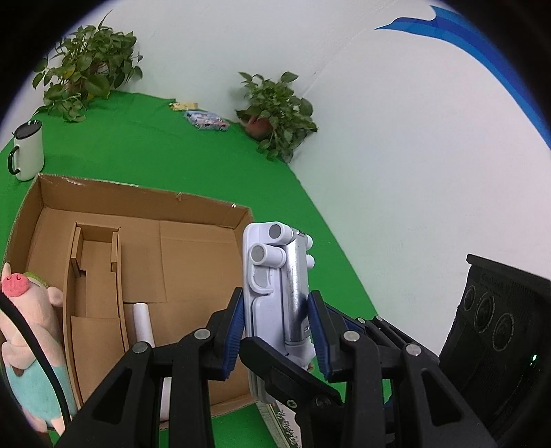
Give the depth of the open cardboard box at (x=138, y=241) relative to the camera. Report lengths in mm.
It's about 321 millimeters away.
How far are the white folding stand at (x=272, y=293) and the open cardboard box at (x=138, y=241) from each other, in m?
The distance is about 0.323 meters.
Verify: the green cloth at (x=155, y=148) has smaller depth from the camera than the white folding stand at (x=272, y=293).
No
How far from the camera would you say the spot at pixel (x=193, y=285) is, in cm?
Around 33.9 centimeters.
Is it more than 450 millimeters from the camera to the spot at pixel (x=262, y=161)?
Yes
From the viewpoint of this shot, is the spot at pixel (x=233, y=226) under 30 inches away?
Yes
